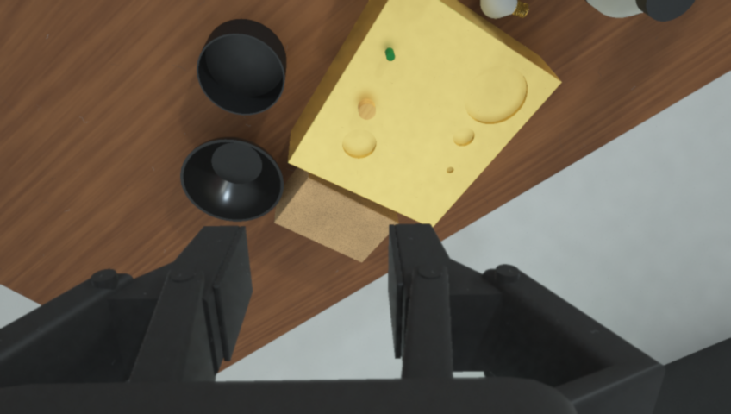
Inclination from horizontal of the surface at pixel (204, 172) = 49°
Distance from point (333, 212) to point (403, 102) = 140 millimeters
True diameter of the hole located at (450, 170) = 7 millimeters
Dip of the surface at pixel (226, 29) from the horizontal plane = 90°
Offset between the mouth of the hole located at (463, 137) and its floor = 4 millimeters
